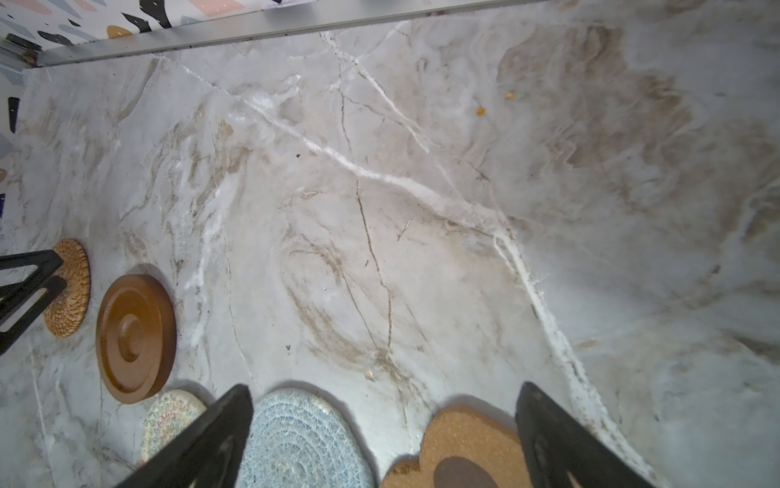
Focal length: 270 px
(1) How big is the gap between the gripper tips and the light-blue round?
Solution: 12.6 cm
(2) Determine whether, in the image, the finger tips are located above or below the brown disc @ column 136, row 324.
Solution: below
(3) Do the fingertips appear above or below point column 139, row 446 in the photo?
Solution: above
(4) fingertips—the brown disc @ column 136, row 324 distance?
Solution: 28.6 cm
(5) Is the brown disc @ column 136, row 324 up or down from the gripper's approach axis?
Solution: down
